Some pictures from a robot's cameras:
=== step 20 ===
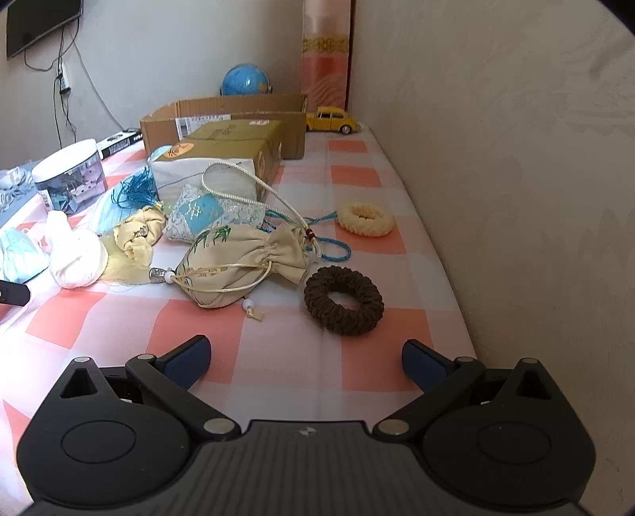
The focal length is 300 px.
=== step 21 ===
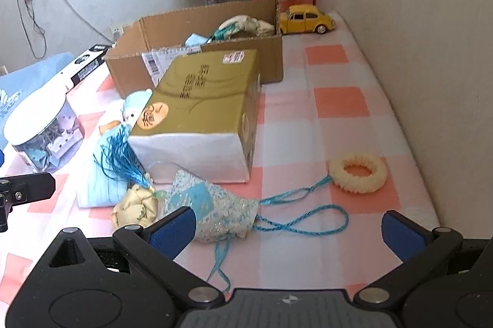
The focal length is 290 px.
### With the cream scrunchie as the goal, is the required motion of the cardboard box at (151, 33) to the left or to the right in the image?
Right.

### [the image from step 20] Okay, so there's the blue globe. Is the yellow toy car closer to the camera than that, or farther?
Closer.

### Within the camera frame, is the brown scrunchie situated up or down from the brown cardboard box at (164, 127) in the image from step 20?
Down.

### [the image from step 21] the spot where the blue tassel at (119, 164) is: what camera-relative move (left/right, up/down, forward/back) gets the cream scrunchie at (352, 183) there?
Left: 0.199 m, up: 0.013 m, forward: 0.001 m.

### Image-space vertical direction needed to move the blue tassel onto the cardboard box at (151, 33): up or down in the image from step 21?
Up.

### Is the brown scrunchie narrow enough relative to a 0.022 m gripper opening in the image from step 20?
No.

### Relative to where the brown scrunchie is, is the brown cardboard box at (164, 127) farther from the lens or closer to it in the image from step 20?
Farther.

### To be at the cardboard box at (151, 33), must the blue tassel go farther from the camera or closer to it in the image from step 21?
Farther.

